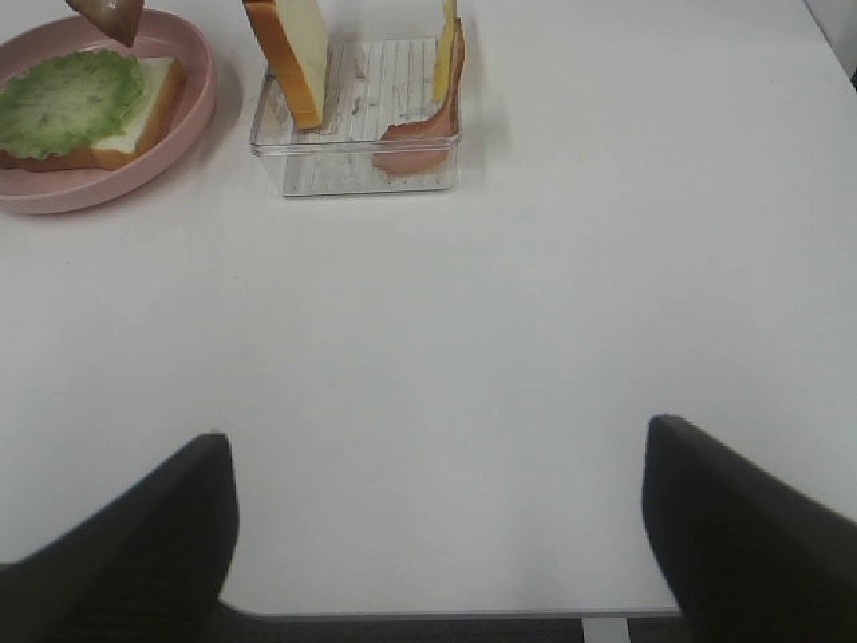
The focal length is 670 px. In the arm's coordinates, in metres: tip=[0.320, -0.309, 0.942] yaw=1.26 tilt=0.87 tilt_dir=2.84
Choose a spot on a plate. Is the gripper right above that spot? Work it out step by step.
Plate: pixel (34, 193)
Going straight down, the gripper lands at: (421, 591)
Gap right in the image ≈ -0.265 m
Gap up in the image ≈ 0.256 m
Image right, in the arm's axes = (cos(yaw), sin(yaw)) = (cos(1.26), sin(1.26)) = (0.306, 0.952)
Image up, in the arm's axes = (-sin(yaw), cos(yaw)) = (-0.952, 0.306)
Move = gap right · image right + gap up · image up = -0.265 · (0.306, 0.952) + 0.256 · (-0.952, 0.306) = (-0.325, -0.174) m
Target = tip + move = (0.320, -0.309) + (-0.325, -0.174) = (-0.005, -0.483) m
Distance to move = √((-0.325)² + (-0.174)²) = 0.369 m
Lined up (within 0.02 m)? 0.369 ≥ 0.02, so no
